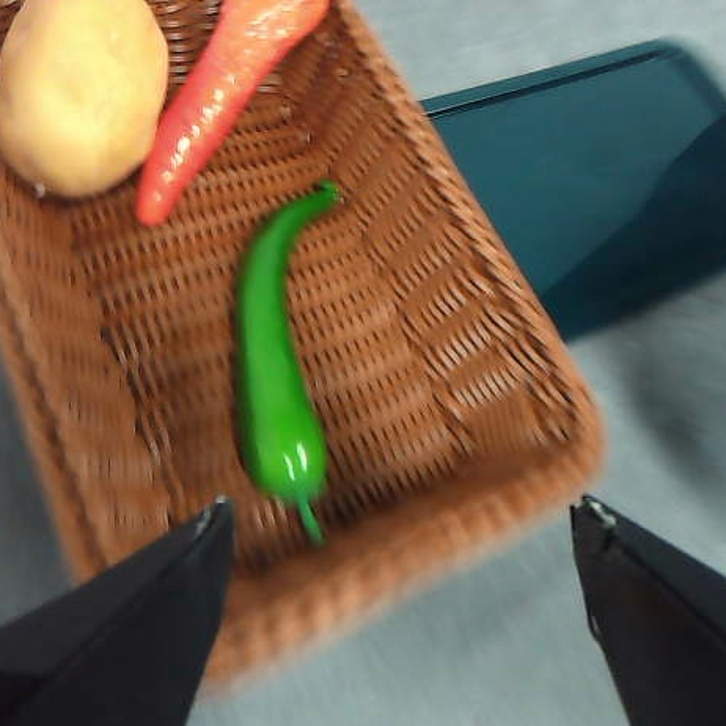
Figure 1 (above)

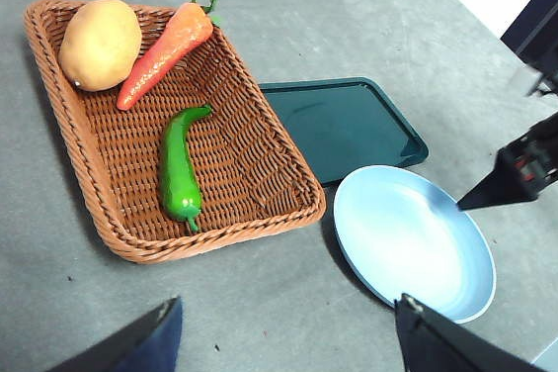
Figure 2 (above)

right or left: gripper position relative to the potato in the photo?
right
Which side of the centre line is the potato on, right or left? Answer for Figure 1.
left
